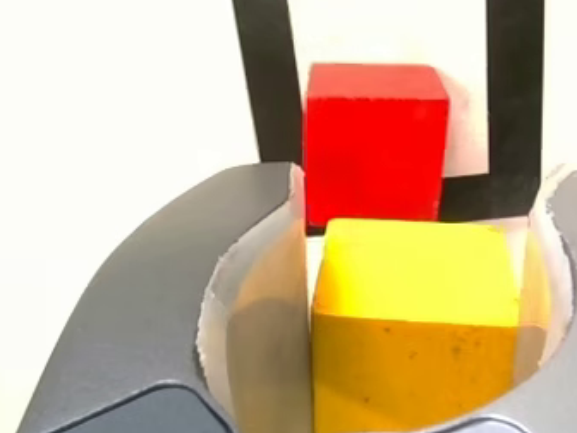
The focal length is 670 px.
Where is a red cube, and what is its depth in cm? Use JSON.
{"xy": [373, 119], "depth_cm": 18.7}
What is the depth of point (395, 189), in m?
0.20
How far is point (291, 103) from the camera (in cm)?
22.7
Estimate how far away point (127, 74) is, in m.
0.23
